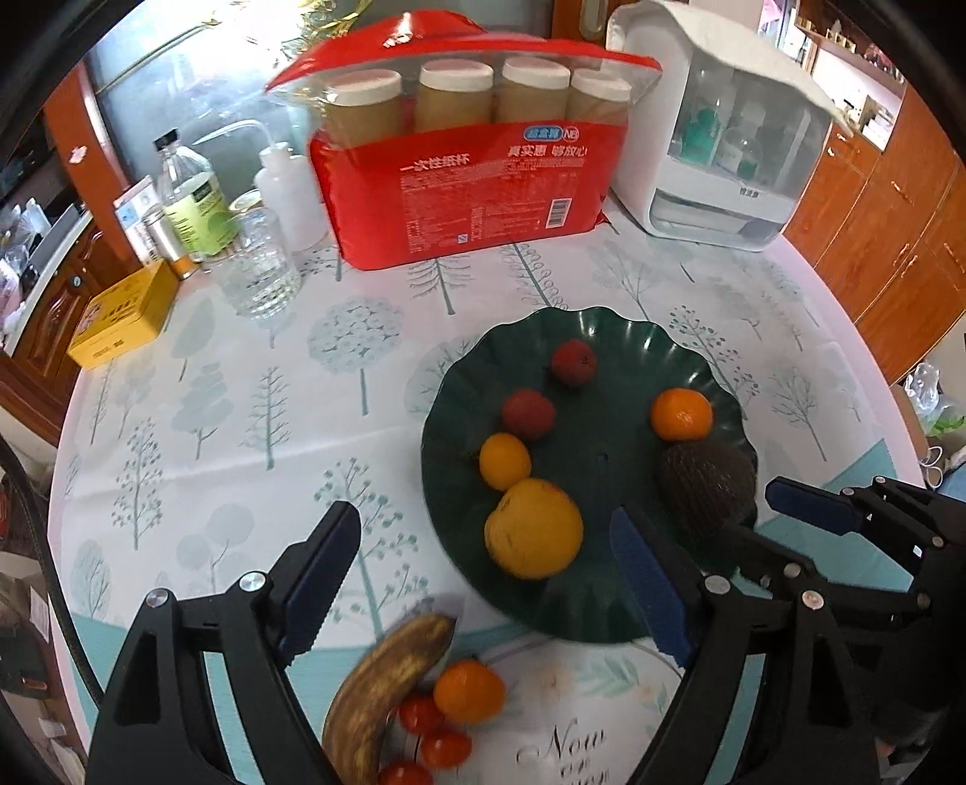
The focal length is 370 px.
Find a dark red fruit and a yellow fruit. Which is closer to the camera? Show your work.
Dark red fruit: pixel (575, 361), depth ≈ 25.4 cm
Yellow fruit: pixel (535, 529), depth ≈ 17.9 cm
Depths: 17.9 < 25.4
Answer: yellow fruit
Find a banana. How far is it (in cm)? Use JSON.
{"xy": [387, 674], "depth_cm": 15.7}
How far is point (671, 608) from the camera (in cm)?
6.9
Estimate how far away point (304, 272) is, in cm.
34.2
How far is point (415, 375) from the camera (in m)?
0.282
